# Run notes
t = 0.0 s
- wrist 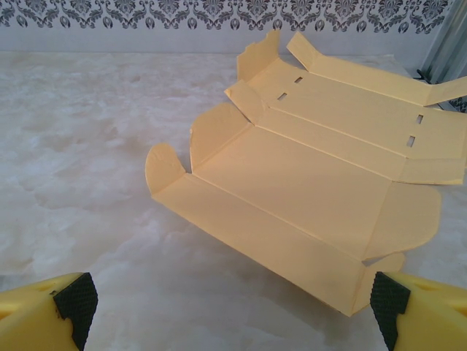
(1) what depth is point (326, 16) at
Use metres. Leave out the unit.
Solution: 0.393
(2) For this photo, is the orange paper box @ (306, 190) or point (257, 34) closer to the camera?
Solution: orange paper box @ (306, 190)
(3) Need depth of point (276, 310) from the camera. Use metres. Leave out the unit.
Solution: 0.171
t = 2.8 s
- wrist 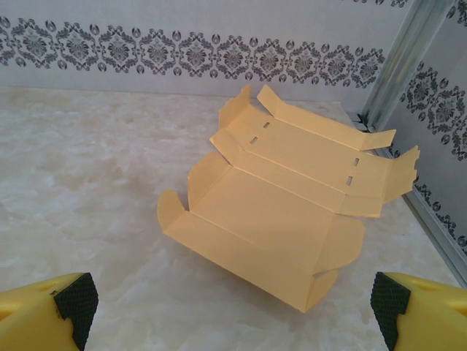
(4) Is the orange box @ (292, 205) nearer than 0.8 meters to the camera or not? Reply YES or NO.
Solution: YES
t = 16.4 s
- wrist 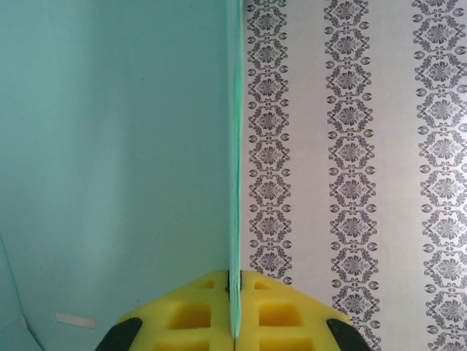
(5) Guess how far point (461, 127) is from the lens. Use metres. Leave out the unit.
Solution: 0.429
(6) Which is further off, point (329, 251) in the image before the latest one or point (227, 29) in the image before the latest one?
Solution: point (227, 29) in the image before the latest one
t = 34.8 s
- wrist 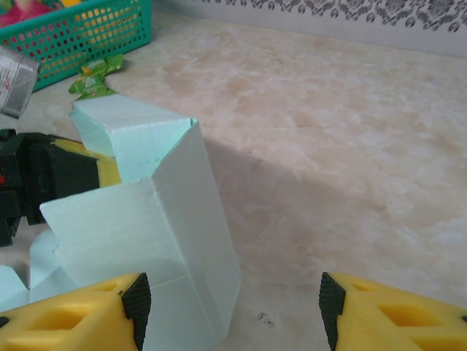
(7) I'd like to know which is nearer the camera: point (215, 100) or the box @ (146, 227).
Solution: box @ (146, 227)
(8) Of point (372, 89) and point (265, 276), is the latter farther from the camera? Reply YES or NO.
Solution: NO
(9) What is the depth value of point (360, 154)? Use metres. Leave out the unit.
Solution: 0.327
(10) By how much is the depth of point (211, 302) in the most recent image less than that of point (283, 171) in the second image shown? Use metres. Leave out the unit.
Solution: 0.248
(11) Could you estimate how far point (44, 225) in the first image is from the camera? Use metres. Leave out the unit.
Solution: 0.210
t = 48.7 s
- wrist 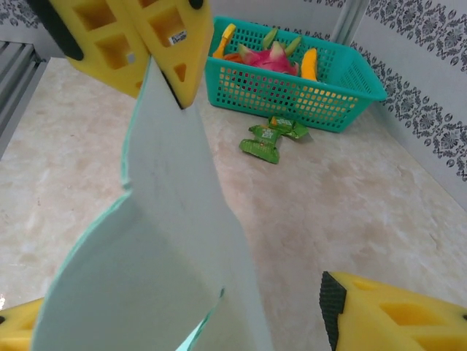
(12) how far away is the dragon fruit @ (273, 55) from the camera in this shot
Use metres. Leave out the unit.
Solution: 0.542
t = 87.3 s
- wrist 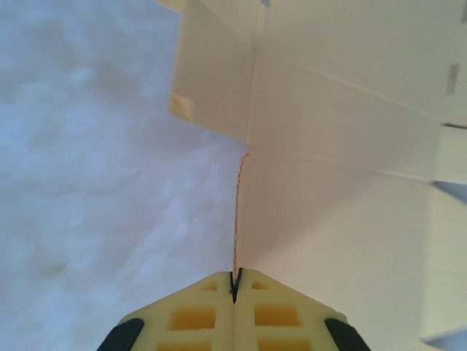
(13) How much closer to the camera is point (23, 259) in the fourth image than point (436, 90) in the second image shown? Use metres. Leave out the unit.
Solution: 0.150
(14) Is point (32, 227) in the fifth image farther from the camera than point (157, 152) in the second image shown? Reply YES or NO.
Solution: NO
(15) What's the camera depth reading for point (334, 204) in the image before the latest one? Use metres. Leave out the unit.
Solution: 0.434
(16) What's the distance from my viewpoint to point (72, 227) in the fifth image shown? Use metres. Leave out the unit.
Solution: 0.322
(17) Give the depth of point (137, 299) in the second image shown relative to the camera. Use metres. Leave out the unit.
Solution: 0.247
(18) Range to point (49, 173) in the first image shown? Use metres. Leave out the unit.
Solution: 0.249
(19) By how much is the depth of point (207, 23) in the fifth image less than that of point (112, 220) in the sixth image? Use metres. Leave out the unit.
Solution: 0.094
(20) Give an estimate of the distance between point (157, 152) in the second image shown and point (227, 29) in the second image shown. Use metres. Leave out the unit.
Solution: 0.219
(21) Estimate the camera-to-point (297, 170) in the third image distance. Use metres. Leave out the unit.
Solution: 0.480
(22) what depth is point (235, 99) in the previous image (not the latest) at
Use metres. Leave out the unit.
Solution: 0.542
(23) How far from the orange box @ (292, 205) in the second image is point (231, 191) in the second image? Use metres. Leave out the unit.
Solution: 0.074
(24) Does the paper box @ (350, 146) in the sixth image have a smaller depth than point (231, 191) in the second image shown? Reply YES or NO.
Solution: YES
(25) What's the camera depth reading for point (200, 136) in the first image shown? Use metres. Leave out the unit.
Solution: 0.241
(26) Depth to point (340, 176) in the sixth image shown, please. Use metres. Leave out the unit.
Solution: 0.191
